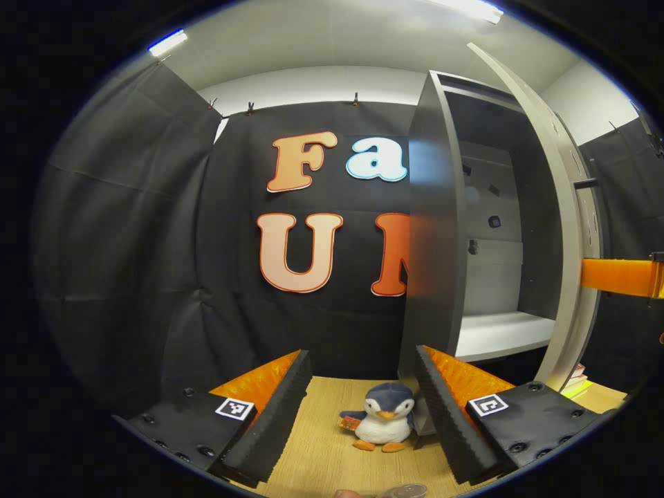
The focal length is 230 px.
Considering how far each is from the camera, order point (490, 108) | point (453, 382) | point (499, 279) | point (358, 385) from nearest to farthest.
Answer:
point (453, 382)
point (490, 108)
point (499, 279)
point (358, 385)

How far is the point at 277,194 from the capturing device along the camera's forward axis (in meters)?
0.790

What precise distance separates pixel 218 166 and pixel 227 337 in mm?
793

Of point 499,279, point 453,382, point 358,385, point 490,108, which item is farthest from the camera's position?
point 358,385

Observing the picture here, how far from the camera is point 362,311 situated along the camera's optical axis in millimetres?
717

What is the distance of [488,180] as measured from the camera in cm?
49.0

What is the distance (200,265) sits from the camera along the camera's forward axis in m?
0.768

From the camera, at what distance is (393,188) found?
0.745m

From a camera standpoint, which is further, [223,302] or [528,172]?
[223,302]

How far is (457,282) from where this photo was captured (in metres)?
0.255

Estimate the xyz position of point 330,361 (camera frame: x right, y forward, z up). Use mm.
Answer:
(-15, 714, -465)

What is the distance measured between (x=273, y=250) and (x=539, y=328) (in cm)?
82.9

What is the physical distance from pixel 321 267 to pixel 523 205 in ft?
2.277

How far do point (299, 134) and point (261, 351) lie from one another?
1006 millimetres

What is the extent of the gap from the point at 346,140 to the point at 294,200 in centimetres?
34.5

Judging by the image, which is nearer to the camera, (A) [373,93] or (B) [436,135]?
(B) [436,135]

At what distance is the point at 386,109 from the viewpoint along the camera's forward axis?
0.785m

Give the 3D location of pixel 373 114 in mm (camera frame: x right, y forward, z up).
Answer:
(159, 788, 669)

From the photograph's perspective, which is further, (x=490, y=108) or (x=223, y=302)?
(x=223, y=302)

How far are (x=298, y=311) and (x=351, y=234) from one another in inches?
14.02

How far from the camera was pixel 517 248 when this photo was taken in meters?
0.473

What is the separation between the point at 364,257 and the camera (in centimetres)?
73.0

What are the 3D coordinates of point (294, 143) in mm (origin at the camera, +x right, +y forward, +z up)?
(-163, 789, 478)
